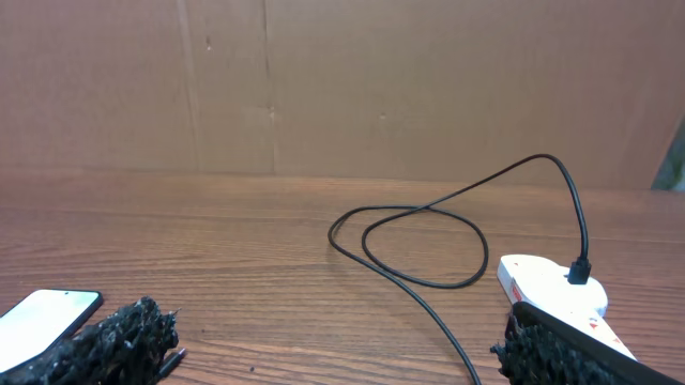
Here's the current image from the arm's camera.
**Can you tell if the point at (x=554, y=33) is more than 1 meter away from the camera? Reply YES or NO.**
NO

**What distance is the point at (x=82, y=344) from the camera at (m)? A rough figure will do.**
~0.07 meters

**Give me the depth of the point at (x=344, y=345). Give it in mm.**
~307 millimeters

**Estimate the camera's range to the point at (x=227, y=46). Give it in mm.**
~558 millimeters

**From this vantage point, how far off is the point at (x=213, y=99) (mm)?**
~598 millimeters

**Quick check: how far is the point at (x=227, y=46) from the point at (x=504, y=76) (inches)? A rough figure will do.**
~17 inches

